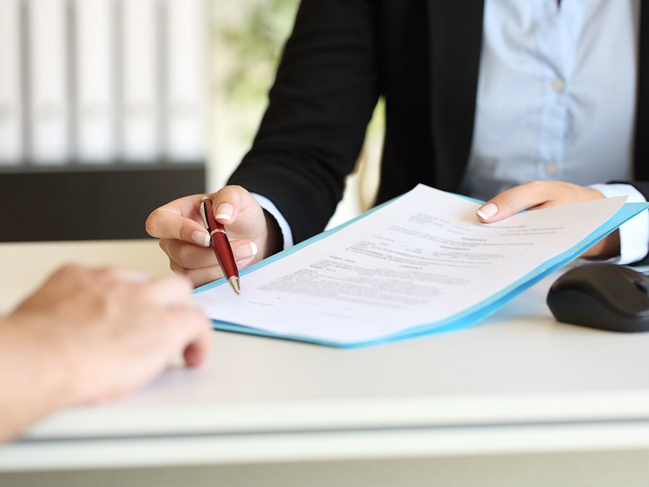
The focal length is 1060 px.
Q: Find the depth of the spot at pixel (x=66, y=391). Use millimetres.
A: 593 mm
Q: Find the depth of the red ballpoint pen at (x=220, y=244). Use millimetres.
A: 854 mm
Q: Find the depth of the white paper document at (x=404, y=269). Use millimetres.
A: 825 mm
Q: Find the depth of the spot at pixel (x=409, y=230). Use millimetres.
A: 891 mm
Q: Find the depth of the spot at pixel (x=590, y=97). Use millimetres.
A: 1265 mm
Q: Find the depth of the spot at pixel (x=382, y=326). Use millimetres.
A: 732 mm
